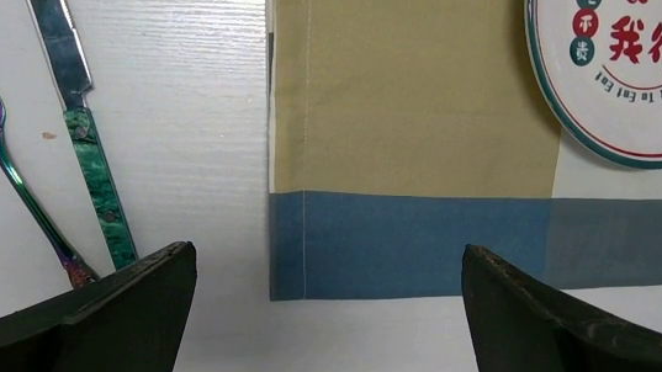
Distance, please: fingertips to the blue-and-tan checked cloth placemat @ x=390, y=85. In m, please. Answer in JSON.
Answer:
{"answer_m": 0.158}
